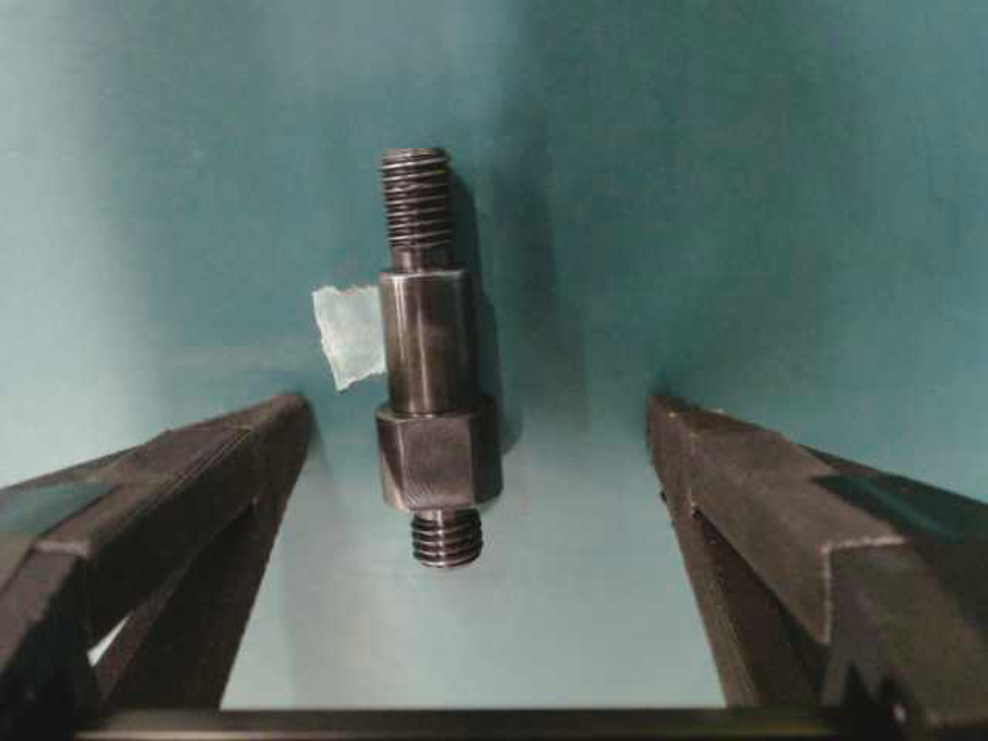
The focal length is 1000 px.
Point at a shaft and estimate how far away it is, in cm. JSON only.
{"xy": [429, 343], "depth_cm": 15.1}
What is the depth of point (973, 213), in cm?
15.8
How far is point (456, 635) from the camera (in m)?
0.179
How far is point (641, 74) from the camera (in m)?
0.151
